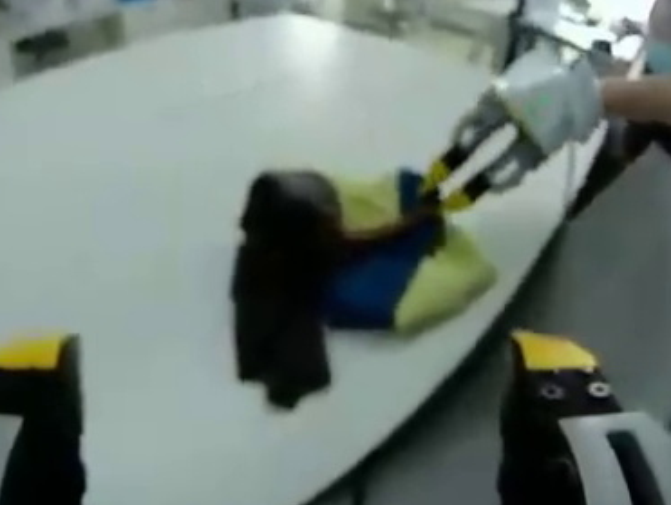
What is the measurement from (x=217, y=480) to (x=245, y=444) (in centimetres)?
3.3

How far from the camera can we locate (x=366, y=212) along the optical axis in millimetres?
392

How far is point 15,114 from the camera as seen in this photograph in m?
0.573

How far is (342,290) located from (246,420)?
0.125m

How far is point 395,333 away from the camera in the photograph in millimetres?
317

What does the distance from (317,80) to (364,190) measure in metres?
0.415

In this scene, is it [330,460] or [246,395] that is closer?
[330,460]

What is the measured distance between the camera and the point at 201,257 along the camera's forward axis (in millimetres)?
363

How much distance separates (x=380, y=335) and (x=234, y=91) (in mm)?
557

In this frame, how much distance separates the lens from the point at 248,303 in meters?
0.298

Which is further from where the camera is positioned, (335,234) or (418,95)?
(418,95)

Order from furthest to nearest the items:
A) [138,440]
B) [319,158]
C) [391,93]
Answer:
[391,93]
[319,158]
[138,440]

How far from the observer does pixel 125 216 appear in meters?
0.395

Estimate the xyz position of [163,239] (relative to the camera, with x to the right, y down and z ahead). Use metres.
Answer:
(-0.178, -0.009, 0.376)

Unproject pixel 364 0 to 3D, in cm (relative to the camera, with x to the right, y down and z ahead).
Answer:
(36.9, -255.5, 338.0)

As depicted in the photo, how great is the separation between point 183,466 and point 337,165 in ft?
1.293

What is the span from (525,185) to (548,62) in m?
0.273

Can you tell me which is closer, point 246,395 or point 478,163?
point 246,395

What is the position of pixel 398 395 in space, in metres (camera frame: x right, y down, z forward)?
(0.049, 0.109, 0.278)

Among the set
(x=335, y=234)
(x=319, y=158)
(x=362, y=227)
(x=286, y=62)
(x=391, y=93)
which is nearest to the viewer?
(x=335, y=234)

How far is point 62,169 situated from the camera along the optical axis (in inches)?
17.73

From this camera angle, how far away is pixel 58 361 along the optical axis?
0.271ft

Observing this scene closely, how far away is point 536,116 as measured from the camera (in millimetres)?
247
